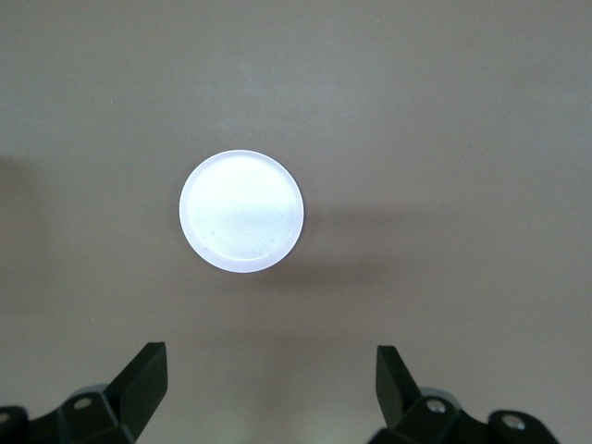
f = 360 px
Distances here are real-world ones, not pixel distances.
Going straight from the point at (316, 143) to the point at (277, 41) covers 15.4 cm.
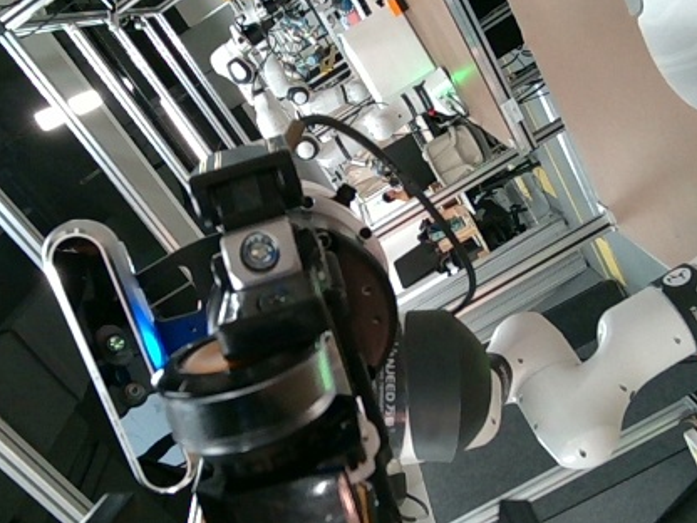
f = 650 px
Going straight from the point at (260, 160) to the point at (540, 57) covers 130.3 cm.
